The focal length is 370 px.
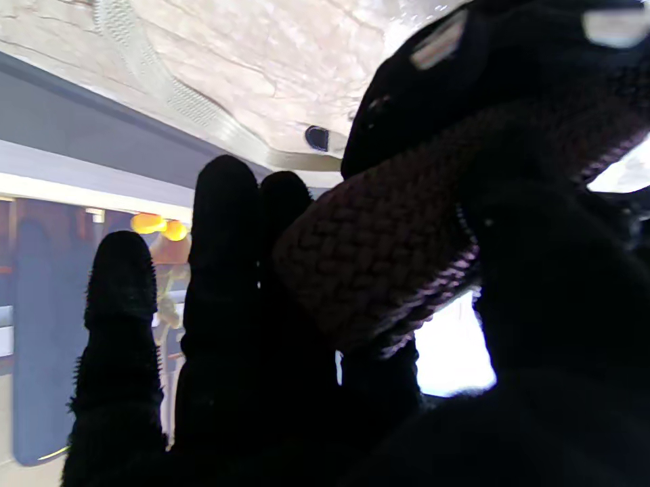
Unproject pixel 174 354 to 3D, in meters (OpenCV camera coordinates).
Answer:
(-0.208, 0.153, 0.488)

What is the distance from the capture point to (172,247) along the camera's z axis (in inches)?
19.94

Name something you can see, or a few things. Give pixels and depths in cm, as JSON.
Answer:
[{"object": "braided belt", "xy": [390, 258], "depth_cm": 9.5}]

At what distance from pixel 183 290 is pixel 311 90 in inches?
12.81

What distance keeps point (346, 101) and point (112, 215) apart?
30.2 cm

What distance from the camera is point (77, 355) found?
0.36 metres

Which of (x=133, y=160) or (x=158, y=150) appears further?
(x=158, y=150)

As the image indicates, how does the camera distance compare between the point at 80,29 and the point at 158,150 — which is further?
the point at 158,150

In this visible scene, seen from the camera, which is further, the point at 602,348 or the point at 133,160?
the point at 133,160

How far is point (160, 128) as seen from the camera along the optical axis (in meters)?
0.50

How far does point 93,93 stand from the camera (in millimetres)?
405

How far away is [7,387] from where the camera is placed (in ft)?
0.98

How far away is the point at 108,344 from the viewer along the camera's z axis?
9.8 centimetres

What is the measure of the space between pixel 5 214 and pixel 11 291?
73 millimetres

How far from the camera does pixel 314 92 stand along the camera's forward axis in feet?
1.26

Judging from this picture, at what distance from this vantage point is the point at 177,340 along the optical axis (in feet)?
1.62

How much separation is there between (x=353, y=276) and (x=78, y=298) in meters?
0.39

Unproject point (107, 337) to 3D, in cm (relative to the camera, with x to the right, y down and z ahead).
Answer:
(-6.2, 2.7, 9.8)
